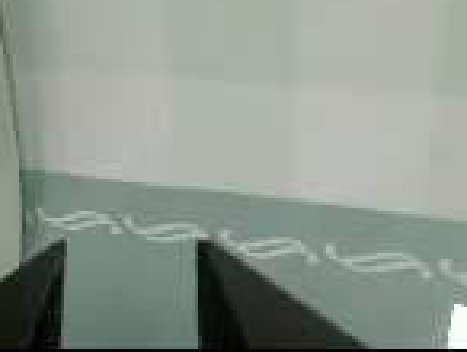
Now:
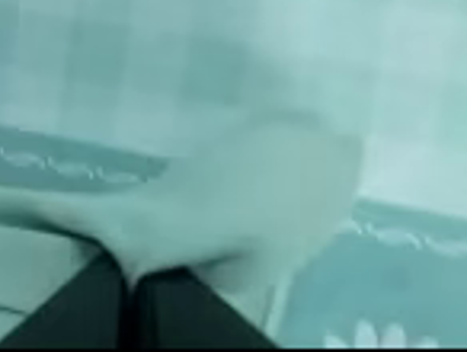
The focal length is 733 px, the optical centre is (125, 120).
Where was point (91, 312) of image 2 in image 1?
on the gripper
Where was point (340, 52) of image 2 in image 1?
out of view
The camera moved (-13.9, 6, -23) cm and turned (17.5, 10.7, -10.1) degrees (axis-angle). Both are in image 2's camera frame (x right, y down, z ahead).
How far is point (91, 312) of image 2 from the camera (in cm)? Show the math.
Match in image 1: it moves with the camera, so can't triangulate
Estimated depth ≈ 14.6 cm
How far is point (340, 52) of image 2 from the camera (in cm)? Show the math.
Match in image 1: out of view, so can't triangulate
Estimated depth ≈ 46.0 cm
